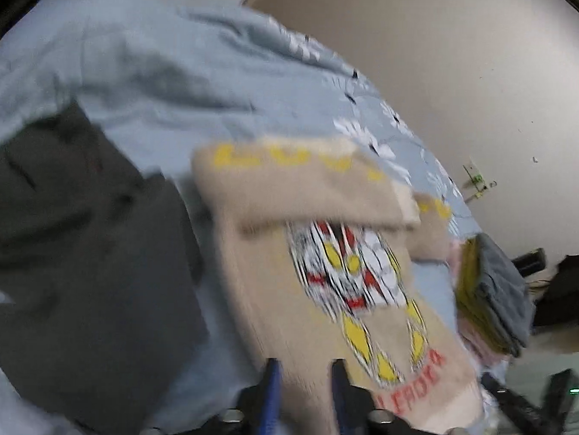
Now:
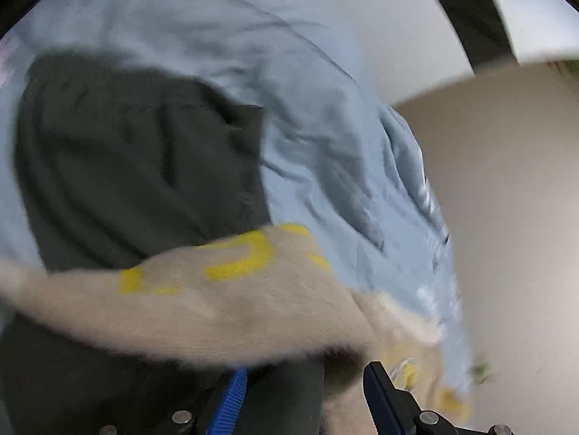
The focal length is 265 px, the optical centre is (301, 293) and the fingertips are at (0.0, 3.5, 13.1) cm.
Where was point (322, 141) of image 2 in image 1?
[135, 76]
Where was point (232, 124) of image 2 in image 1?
[56, 126]
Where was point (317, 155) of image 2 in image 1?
[141, 86]
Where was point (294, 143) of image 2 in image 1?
[116, 94]
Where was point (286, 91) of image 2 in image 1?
[82, 73]
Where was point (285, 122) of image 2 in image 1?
[98, 89]
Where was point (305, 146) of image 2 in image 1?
[127, 88]
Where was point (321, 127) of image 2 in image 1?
[125, 69]
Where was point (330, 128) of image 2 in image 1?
[132, 65]
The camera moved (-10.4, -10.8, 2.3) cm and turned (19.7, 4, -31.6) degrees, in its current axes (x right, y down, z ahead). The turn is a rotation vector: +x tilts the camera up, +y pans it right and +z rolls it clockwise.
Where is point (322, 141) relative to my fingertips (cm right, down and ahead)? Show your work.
Same point in image 1: (135, 76)
Lens distortion: too large to triangulate
Depth ~ 27.6 cm
Right of the camera ~ 2.5 cm
Down from the camera ~ -18.0 cm
From the fingertips = (right, down, depth) - fingertips = (2.5, -18.0, 27.6) - (0.0, 3.5, 13.1) = (2.5, -21.5, 14.5) cm
Would the fingertips close on that exact spot? no
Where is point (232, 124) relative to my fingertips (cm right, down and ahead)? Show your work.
Same point in image 1: (56, 126)
Lens distortion: too large to triangulate
Depth ~ 20.5 cm
Right of the camera ~ -6.4 cm
Down from the camera ~ -15.8 cm
From the fingertips = (right, down, depth) - fingertips = (-6.4, -15.8, 20.5) - (0.0, 3.5, 13.1) = (-6.4, -19.3, 7.4) cm
Would the fingertips close on that exact spot? no
